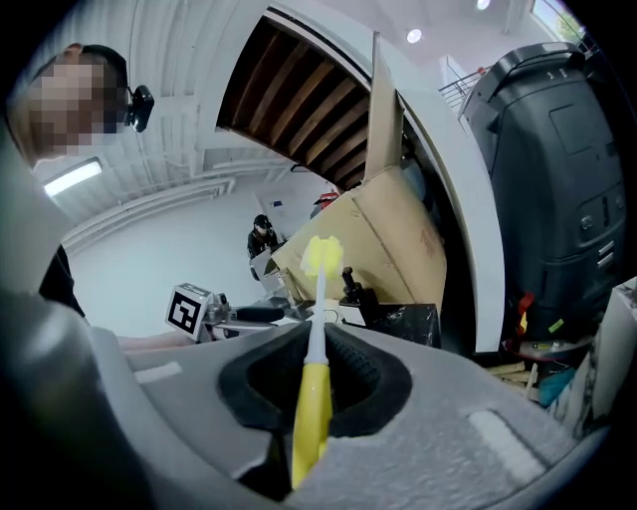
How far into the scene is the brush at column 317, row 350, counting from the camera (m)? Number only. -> 0.090
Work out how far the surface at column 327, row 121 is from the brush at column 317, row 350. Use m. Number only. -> 1.974
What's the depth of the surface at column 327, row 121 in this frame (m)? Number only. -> 1.374
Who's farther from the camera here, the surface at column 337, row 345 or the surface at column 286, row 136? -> surface at column 286, row 136
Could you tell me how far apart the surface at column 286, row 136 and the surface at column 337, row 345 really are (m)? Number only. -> 2.128
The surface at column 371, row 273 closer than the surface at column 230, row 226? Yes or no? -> Yes.
